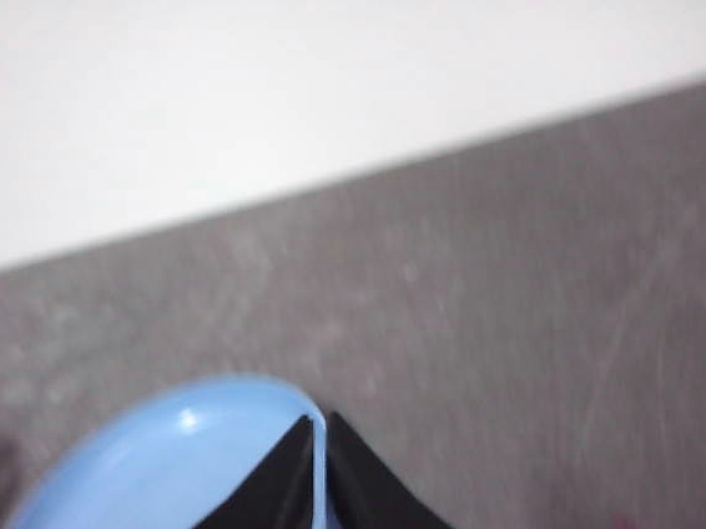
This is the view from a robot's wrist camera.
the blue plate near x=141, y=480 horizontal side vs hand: left
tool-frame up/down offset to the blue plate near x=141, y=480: 16.4 cm down
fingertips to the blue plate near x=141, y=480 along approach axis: 18.5 cm
